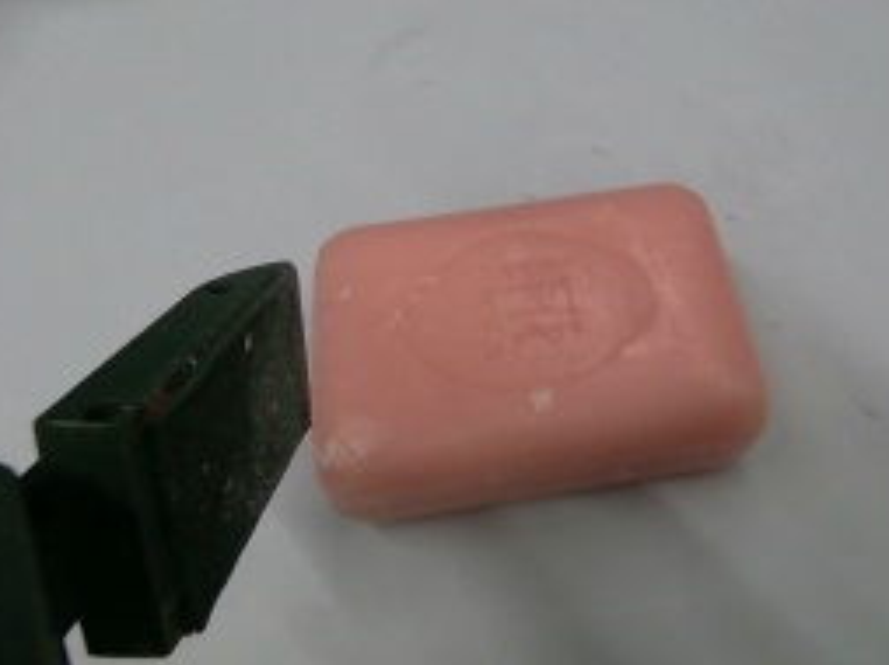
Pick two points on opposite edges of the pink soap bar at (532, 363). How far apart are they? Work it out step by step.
Physical span ≈ 5.3 cm
Edges: (510, 208), (551, 496)
Span in pixels = sqrt((551 - 510)^2 + (496 - 208)^2) = 291 px
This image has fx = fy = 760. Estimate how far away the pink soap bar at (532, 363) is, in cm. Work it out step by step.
Distance from the camera = focal length * physical span / span in pixels = 760 * 5.3 / 291 = 13.8 cm
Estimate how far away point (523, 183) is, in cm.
18.6
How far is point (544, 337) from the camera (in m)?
0.13
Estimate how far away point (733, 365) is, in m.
0.13
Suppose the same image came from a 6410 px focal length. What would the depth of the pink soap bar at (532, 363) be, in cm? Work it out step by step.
Distance from the camera = focal length * physical span / span in pixels = 6410 * 5.3 / 291 = 116.7 cm
